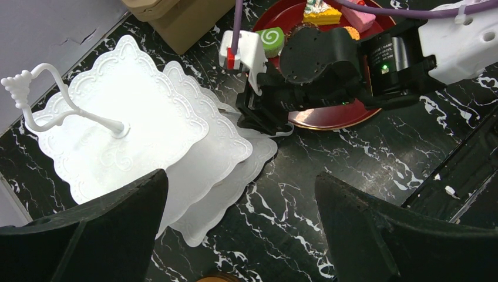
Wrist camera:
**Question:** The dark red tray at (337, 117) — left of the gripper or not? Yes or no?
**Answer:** No.

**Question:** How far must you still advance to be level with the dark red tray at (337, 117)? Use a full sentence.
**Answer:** For the fingertips to be even with the dark red tray at (337, 117), the arm must advance 26.4cm.

